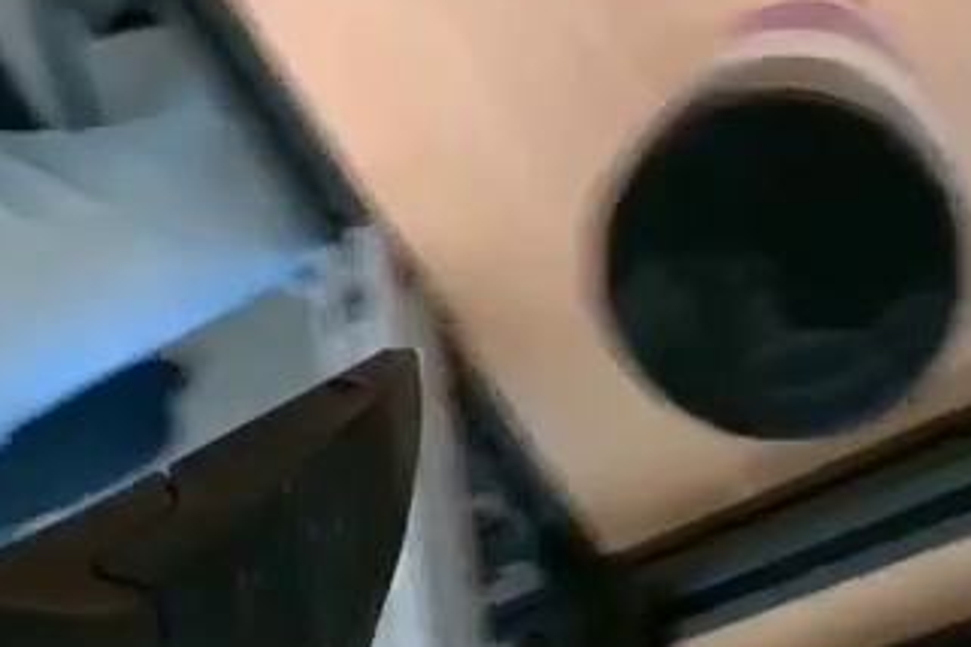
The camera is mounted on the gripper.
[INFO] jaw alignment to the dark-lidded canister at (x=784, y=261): Right: 1 cm / up: 1 cm
